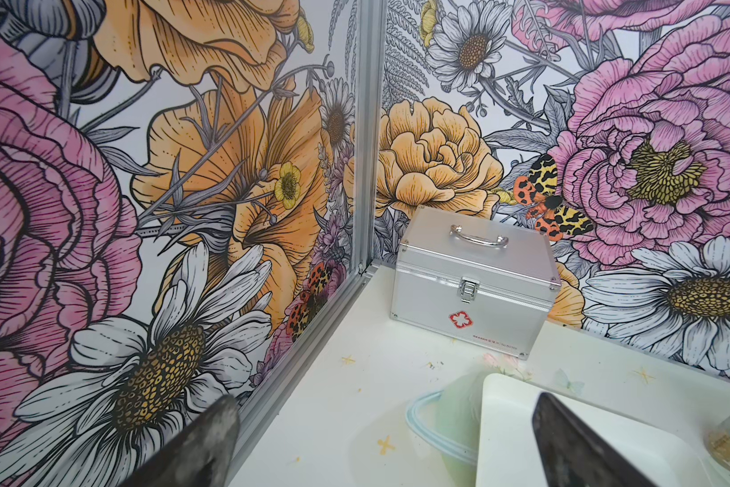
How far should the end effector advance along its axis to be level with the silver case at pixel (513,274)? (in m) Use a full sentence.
The forward distance from the fingertips along the approach axis to the silver case at pixel (513,274) is 0.33 m.
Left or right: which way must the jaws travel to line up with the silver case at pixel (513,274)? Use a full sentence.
To reach the silver case at pixel (513,274), the hand has to go right.
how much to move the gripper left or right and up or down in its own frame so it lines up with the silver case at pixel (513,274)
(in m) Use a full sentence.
In the tool frame, pointing the fingers straight at the silver case at pixel (513,274) calls for a shift of 0.19 m right and 0.16 m down.
